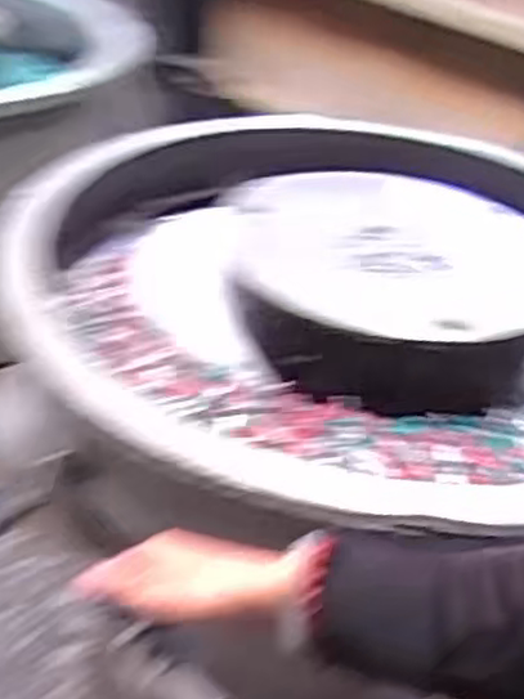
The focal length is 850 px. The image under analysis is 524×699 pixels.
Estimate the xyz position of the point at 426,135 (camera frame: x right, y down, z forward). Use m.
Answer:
(0.301, -0.386, 1.547)

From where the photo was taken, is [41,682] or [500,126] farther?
[500,126]

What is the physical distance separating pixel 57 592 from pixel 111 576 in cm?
126.6

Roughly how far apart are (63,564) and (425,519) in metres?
1.194

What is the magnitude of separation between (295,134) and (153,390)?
0.687 meters

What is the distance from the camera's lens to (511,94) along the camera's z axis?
2.138 meters

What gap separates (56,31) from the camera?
2343 mm

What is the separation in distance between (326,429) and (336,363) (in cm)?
9.0

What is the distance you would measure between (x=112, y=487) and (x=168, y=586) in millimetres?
472

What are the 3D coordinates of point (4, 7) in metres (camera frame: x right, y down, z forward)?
(-0.628, -0.840, 2.251)

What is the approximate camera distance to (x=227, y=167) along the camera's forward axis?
1418 mm

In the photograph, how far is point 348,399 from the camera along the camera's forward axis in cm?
100.1

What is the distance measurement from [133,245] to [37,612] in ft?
2.550

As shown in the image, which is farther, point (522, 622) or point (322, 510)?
point (322, 510)

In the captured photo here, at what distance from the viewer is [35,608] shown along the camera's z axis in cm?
167.2

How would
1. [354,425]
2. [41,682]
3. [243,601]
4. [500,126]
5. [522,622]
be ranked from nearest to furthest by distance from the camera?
[522,622]
[243,601]
[354,425]
[41,682]
[500,126]

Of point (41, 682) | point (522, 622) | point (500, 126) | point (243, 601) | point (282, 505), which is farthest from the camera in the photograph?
point (500, 126)

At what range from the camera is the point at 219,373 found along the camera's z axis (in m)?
1.048

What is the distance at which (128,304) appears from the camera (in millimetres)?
1176

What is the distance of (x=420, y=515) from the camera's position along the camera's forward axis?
2.385ft

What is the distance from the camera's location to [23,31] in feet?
7.457

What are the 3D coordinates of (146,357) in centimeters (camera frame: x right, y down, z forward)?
(-13.8, 1.1, 105.2)
